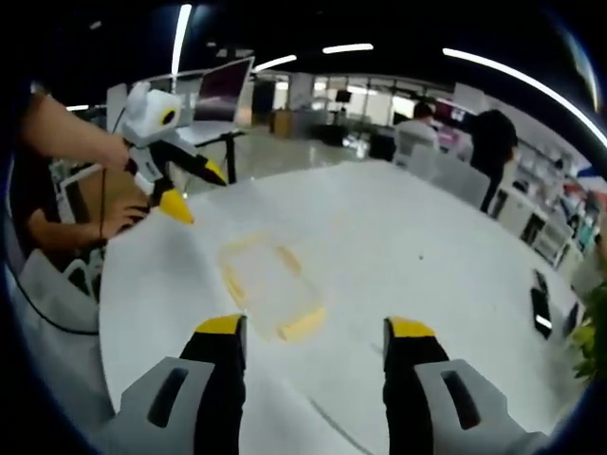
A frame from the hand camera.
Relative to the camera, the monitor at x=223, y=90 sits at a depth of 50 cm.
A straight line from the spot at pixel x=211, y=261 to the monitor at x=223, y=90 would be 57 cm long.
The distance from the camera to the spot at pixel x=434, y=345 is 7 cm.
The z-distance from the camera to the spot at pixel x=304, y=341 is 22 cm.
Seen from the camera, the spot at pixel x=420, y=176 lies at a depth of 89 cm.
